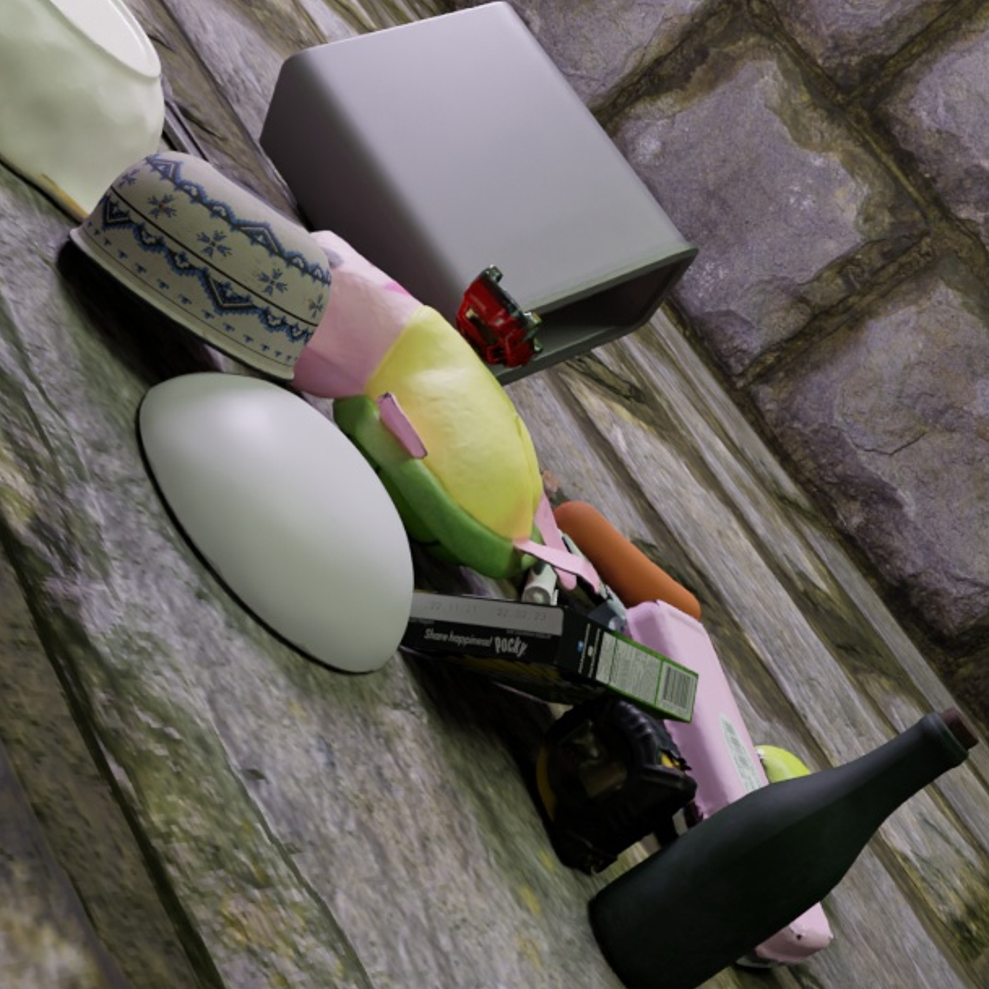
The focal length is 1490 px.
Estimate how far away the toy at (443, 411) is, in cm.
75.5
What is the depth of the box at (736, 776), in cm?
80.6
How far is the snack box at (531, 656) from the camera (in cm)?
69.5
